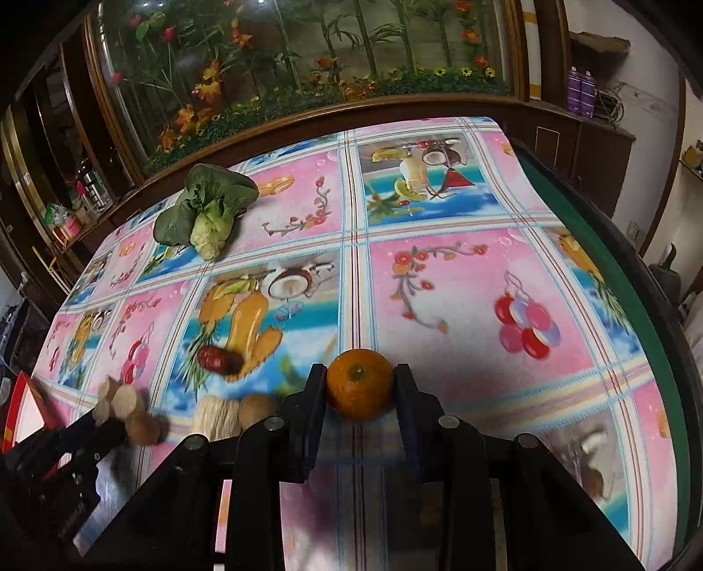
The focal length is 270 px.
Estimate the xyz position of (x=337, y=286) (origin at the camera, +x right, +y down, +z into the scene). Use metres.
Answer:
(-0.014, -0.010, 0.180)

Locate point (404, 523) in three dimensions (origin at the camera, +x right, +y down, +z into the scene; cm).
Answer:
(1.9, 9.4, 8.4)

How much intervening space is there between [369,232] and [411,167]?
0.331 feet

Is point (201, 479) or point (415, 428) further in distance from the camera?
point (415, 428)

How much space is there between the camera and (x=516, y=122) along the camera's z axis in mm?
781

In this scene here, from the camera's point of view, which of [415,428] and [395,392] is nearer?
[415,428]

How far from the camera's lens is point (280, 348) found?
15.5 cm

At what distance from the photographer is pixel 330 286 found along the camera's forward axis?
0.181 meters

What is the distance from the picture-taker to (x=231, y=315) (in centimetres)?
18.1

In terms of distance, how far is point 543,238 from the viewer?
174mm

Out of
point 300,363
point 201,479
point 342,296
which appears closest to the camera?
point 201,479

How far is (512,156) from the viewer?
0.232 metres

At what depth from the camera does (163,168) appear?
3.122ft

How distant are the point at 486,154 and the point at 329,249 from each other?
0.202 meters

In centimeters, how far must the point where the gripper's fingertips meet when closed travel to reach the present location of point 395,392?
2.9

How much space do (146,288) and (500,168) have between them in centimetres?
40.9

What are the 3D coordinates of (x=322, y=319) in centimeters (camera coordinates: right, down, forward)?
(-2.2, 1.1, 16.4)

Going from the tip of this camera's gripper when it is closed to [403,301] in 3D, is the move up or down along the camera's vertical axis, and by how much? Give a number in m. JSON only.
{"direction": "up", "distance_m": 0.037}

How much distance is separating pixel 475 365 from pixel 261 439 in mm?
107

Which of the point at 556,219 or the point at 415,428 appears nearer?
the point at 415,428

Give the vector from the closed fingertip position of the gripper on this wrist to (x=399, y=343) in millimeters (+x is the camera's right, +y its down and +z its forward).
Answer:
(21, -14, 14)

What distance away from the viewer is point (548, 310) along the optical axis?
0.135 meters

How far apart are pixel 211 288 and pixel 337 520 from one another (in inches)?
7.72

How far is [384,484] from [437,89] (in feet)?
3.857

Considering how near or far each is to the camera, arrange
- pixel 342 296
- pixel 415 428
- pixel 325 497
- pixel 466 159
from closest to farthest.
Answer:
pixel 415 428
pixel 325 497
pixel 342 296
pixel 466 159

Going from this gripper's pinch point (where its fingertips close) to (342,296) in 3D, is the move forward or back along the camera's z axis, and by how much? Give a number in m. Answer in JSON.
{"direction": "forward", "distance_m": 0.044}

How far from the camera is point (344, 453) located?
11.0 centimetres
